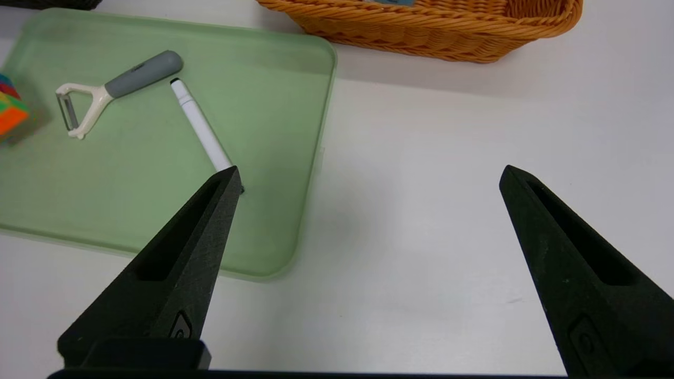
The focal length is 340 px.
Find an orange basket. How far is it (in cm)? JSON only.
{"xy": [471, 30], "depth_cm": 29.5}
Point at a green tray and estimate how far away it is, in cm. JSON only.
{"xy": [95, 190], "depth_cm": 35.1}
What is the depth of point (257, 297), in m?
0.313
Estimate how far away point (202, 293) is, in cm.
8.7
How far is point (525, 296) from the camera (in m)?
0.302
